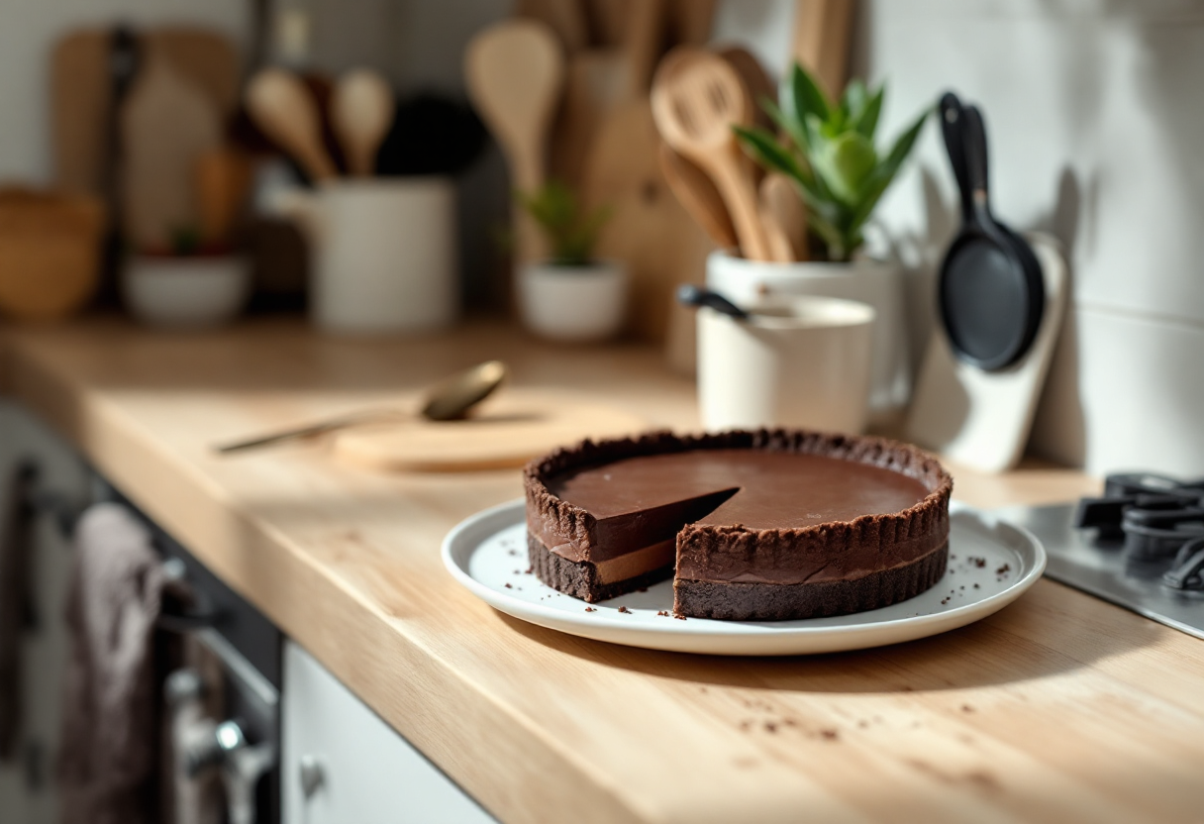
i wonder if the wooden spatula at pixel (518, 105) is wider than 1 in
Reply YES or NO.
YES

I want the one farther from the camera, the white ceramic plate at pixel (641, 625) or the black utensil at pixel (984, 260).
black utensil

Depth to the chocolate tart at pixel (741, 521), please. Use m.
0.950

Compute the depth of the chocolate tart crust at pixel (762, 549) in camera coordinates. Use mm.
918

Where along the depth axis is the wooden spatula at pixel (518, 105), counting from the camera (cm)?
169.9

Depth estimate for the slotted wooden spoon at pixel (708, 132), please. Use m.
1.362

